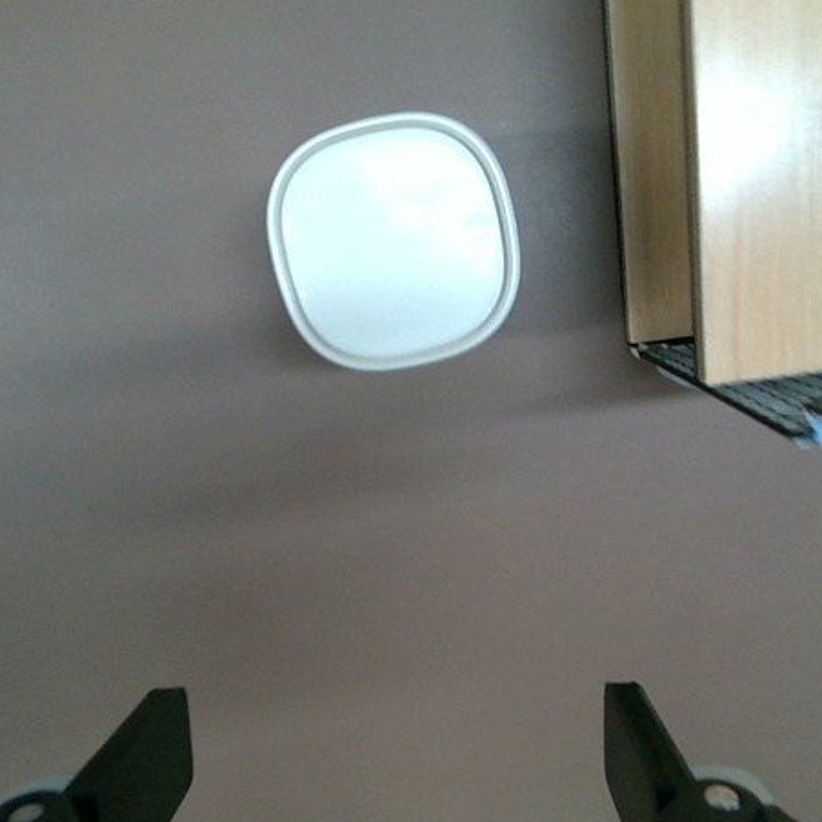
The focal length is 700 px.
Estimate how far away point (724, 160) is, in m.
0.34
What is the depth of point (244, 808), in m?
0.63
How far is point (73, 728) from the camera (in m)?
0.61
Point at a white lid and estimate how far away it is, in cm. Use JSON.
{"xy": [390, 210], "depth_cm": 37.1}
